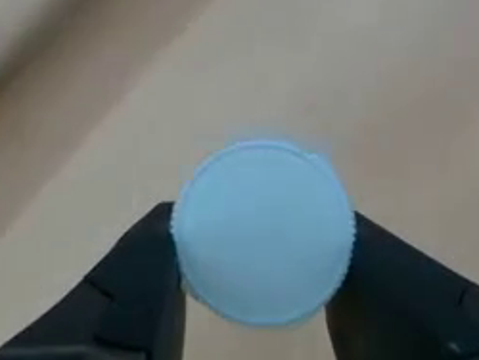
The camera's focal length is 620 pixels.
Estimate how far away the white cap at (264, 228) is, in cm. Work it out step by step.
True span ≈ 2.6 cm
Endpoints: (234, 320), (292, 144)
Apparent span = √((292 − 234)² + (320 − 144)²) = 185 px
Depth = focal length × true span / apparent span = 620 × 2.6 / 185 = 8.7 cm
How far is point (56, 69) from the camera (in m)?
0.30
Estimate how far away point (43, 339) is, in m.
0.06
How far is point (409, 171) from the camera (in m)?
0.30
